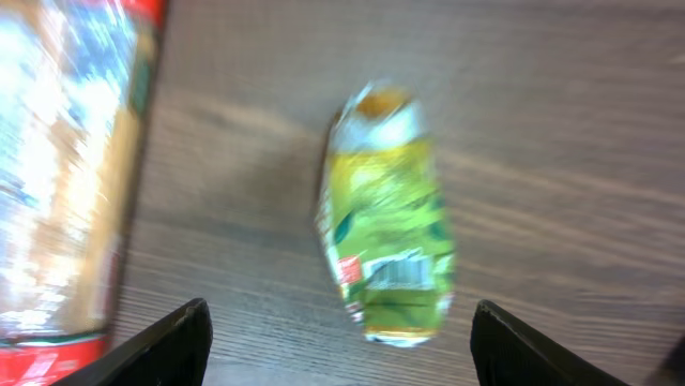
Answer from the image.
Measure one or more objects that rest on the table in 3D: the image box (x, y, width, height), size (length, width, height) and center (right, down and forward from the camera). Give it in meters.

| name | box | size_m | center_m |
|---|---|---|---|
| green snack packet | [316, 85, 139, 262] | [0.133, 0.068, 0.050] | [0.022, 0.011, 0.196] |

